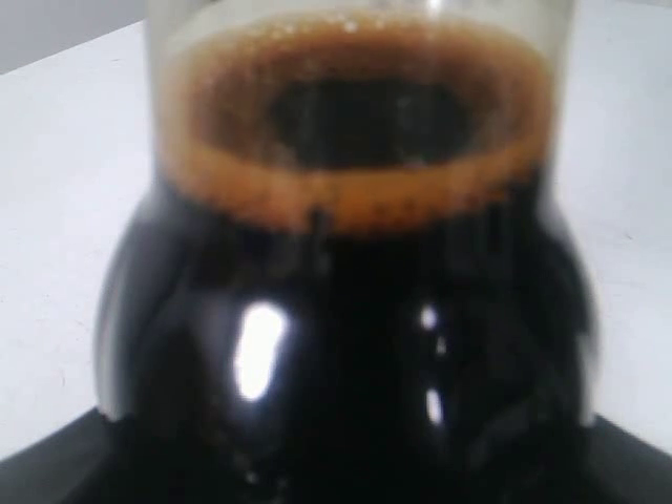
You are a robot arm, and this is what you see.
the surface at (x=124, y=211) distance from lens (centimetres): 35.6
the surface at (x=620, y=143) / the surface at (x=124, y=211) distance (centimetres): 35.0
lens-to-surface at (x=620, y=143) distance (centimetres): 37.1
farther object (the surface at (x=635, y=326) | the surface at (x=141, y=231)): surface at (x=141, y=231)
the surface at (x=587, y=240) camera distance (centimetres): 30.1
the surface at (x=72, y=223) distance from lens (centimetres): 35.1
